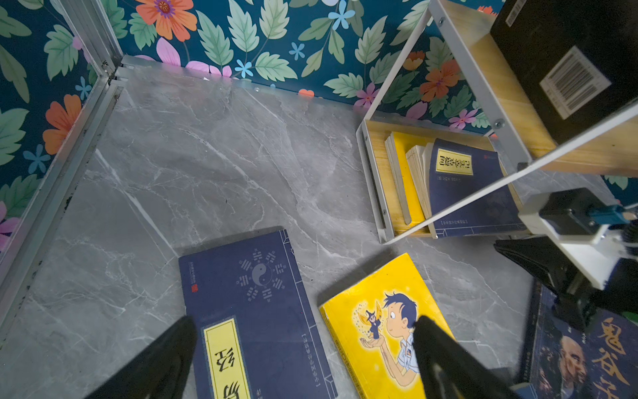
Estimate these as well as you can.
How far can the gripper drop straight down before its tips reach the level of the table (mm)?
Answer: 188 mm
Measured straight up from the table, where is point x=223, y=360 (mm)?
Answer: 18 mm
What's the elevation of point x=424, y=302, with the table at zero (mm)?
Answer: 19 mm
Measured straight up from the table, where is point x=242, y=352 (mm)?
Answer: 16 mm
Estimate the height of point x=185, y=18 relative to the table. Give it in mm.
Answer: 62 mm
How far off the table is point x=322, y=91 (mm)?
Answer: 0 mm
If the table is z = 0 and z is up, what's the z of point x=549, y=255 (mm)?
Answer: 117 mm
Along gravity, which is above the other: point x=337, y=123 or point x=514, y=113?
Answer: point x=514, y=113
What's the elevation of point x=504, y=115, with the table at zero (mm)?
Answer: 210 mm
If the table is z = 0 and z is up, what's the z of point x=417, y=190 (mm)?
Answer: 57 mm
